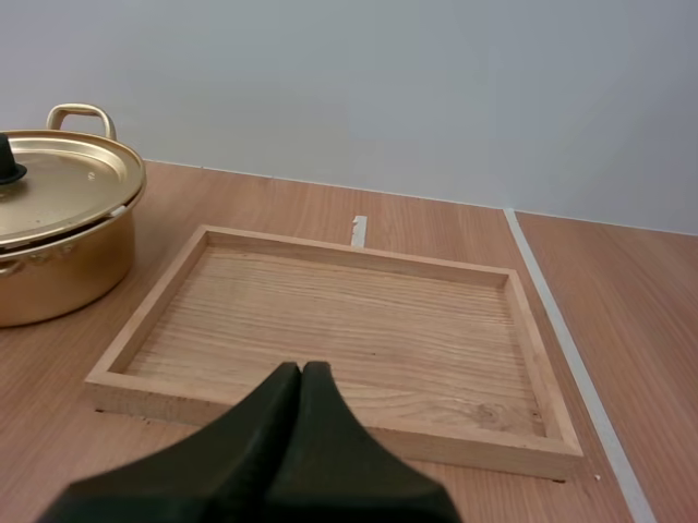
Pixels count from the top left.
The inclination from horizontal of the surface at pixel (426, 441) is 83°.
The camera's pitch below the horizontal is 36°.
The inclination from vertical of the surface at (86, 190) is 85°.
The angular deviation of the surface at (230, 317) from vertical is 90°.
